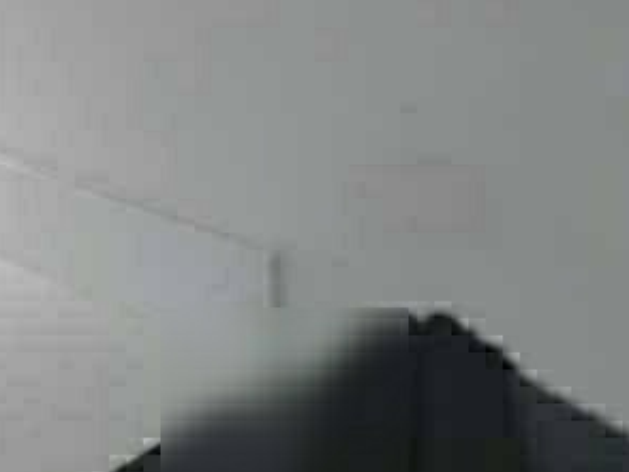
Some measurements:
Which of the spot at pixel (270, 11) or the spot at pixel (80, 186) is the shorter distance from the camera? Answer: the spot at pixel (270, 11)
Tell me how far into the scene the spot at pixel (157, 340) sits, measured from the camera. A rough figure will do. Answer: approximately 1.22 metres
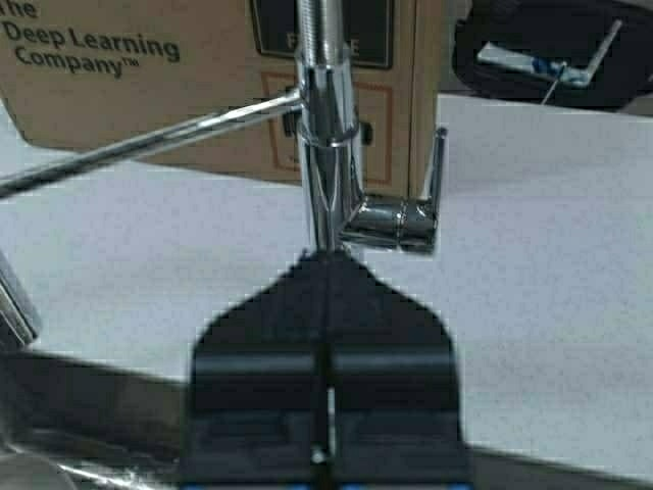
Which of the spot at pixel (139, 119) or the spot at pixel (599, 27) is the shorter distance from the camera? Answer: the spot at pixel (139, 119)
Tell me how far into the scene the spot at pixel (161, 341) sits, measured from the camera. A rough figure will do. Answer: approximately 0.64 metres
